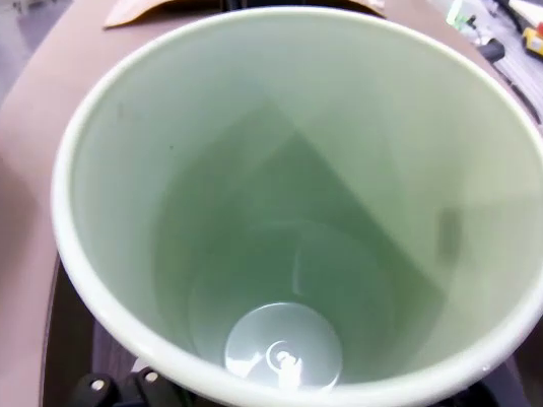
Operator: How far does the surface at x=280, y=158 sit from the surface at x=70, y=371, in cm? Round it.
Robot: 15 centimetres
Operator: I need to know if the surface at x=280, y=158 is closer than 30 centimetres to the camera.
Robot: yes
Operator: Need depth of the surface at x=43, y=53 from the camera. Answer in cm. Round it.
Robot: 38 centimetres
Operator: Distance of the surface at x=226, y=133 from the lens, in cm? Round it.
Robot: 13 centimetres
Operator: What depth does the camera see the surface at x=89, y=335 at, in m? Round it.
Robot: 0.18 metres
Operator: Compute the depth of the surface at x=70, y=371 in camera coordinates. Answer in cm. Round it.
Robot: 16 centimetres
